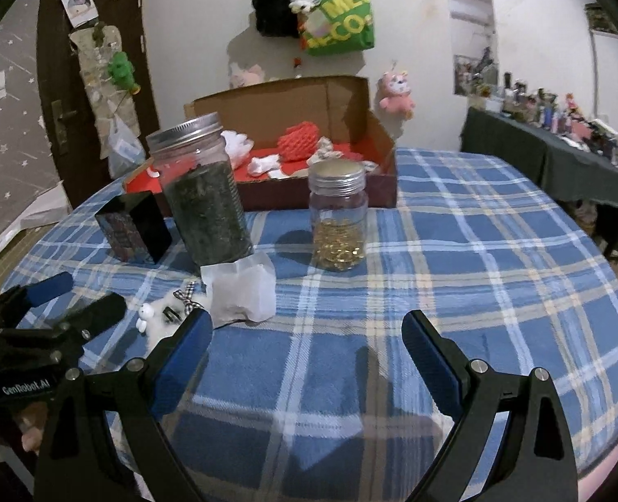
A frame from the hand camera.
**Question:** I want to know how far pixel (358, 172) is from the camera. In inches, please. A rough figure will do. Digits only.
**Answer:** 6

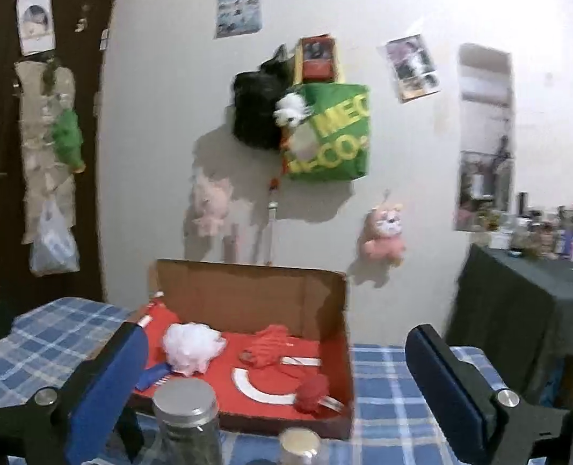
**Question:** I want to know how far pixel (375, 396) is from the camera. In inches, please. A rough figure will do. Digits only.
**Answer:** 17

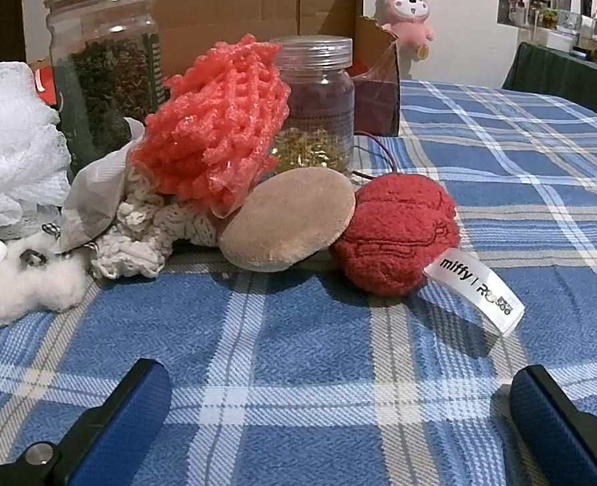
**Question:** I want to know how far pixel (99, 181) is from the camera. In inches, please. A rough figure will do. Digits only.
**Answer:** 5

